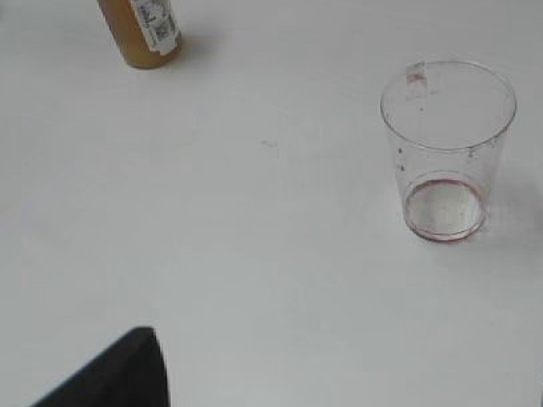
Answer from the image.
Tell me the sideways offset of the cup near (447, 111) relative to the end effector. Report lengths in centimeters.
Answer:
6 centimeters to the right
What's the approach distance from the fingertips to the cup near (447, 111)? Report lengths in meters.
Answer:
about 0.29 meters
